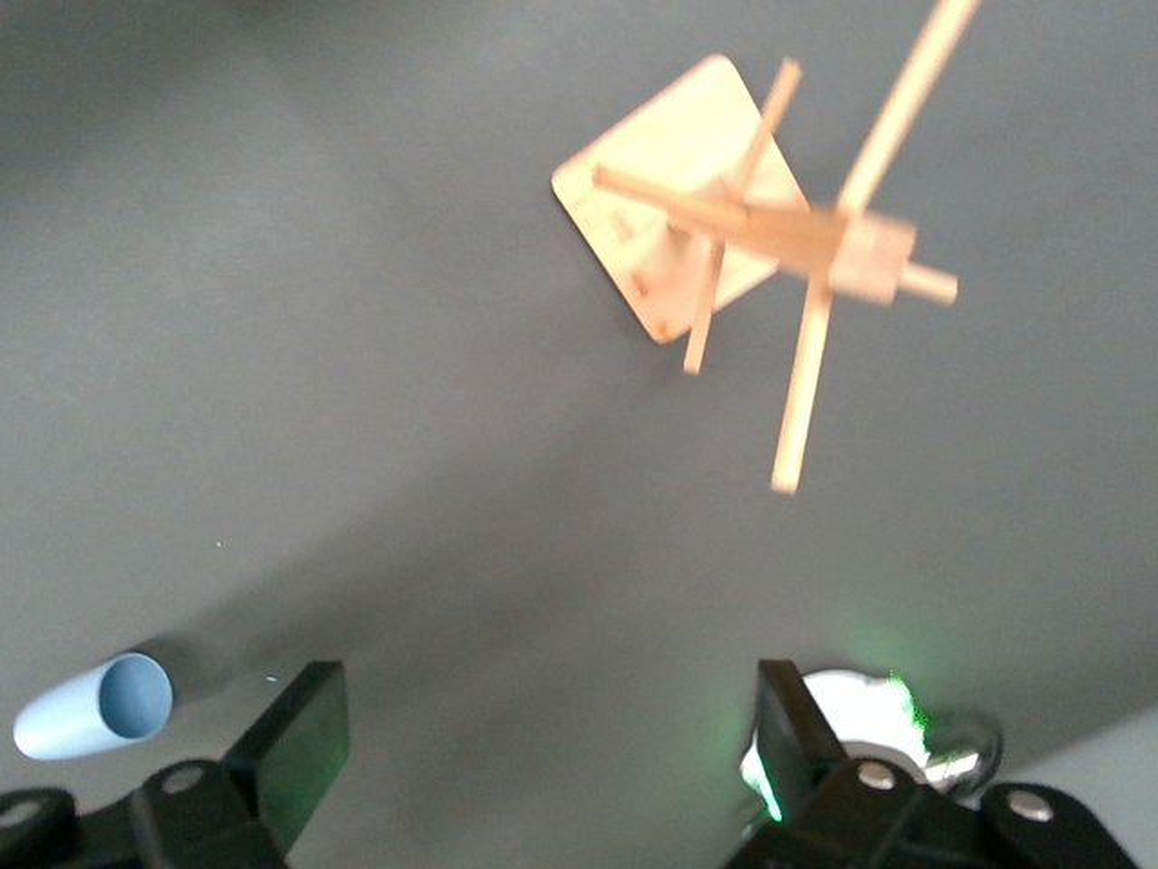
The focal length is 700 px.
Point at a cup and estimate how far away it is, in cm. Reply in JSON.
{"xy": [91, 708], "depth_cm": 59.9}
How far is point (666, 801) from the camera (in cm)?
76.7
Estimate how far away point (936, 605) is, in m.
0.703
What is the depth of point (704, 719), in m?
0.732
